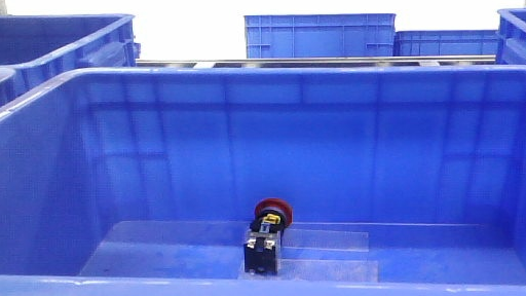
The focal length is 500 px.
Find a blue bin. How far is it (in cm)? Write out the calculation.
Location: (316, 35)
Edges: (246, 36), (394, 34)
Size in pixels = sqrt((394 - 246)^2 + (36 - 34)^2) = 148 px
Actual size ≈ 42.0 cm
Depth = focal length * actual size / size in pixels = 500 * 42.0 / 148 = 141.9 cm
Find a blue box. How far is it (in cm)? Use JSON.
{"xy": [446, 42], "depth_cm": 171.4}
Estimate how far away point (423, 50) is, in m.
1.725
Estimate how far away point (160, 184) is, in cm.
51.3
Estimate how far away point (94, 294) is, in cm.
18.5
